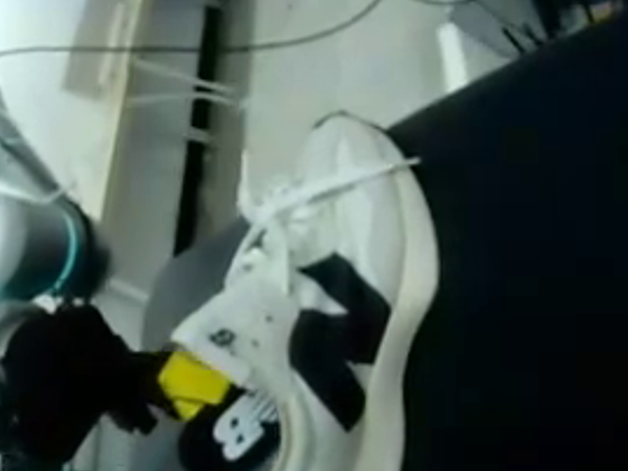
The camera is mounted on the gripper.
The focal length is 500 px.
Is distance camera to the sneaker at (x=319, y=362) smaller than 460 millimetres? Yes.
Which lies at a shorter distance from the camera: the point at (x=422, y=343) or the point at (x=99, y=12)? point at (x=422, y=343)
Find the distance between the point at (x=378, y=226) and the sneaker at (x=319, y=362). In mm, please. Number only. 87
